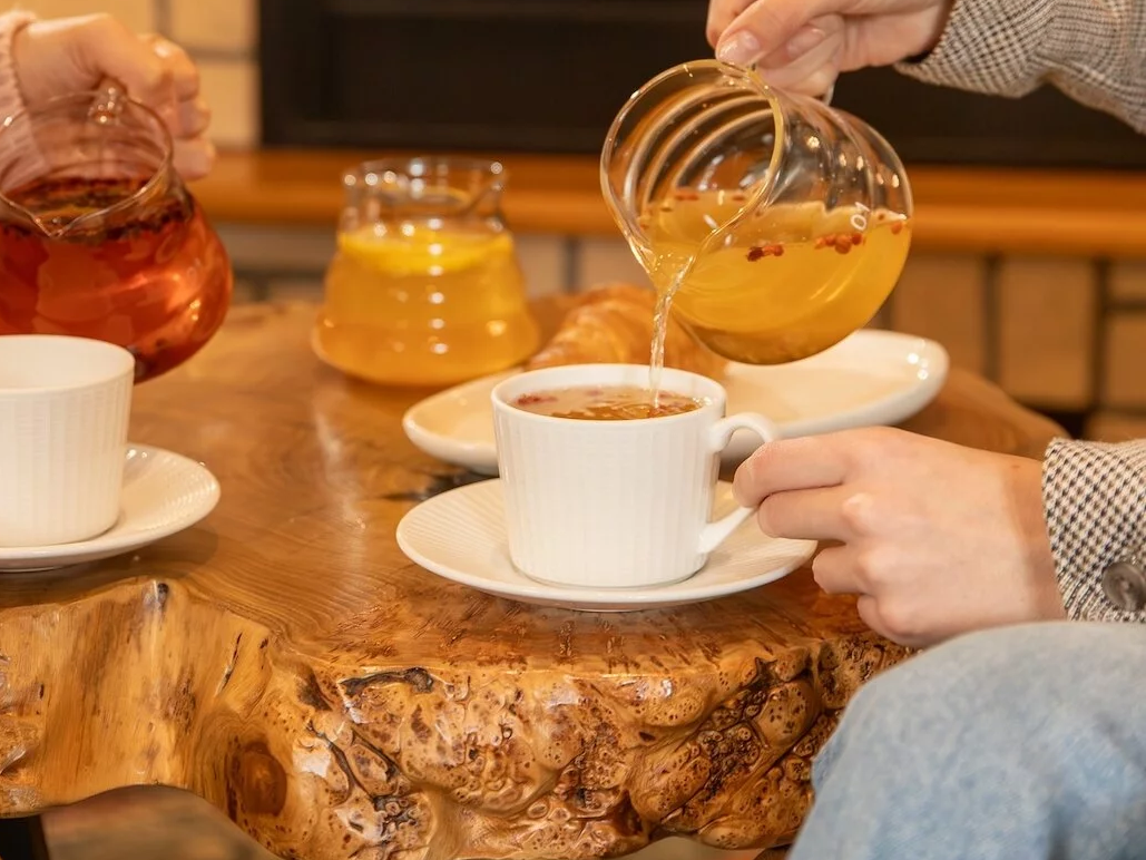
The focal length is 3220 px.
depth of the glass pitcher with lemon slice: 4.6 feet
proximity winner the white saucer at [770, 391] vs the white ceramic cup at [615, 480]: the white ceramic cup
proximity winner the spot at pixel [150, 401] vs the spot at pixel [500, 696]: the spot at pixel [500, 696]
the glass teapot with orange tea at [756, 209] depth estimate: 4.1 feet
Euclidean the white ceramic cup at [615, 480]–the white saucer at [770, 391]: 0.7 feet
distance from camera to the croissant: 4.6 feet
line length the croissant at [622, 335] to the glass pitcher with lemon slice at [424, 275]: 0.3 feet
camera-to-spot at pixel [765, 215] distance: 4.2 feet
